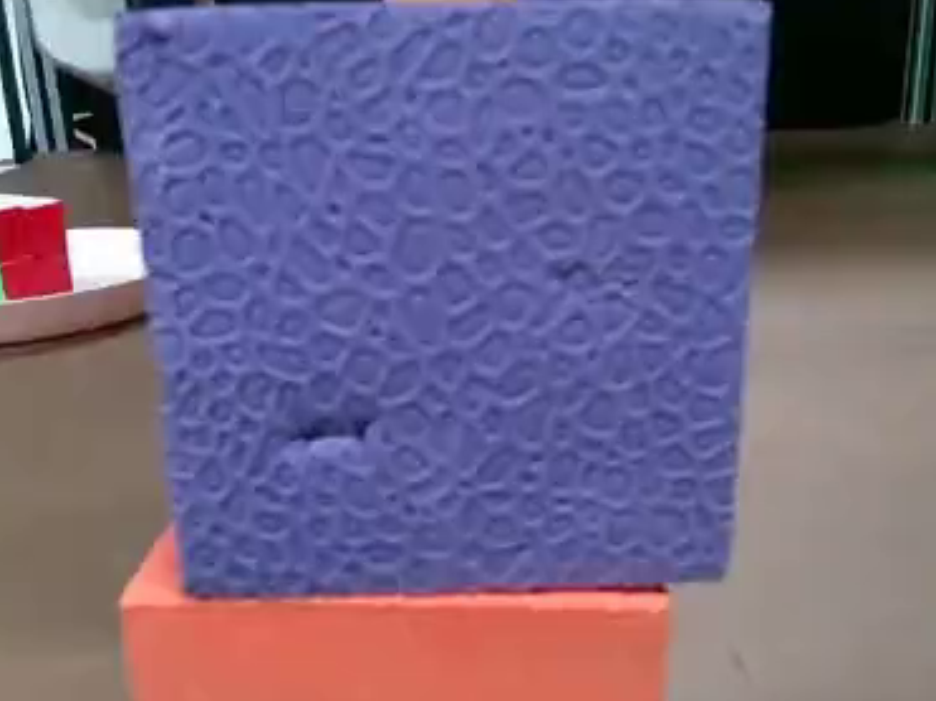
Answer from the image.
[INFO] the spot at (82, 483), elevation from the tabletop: 0 millimeters
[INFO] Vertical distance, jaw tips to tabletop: 23 millimeters
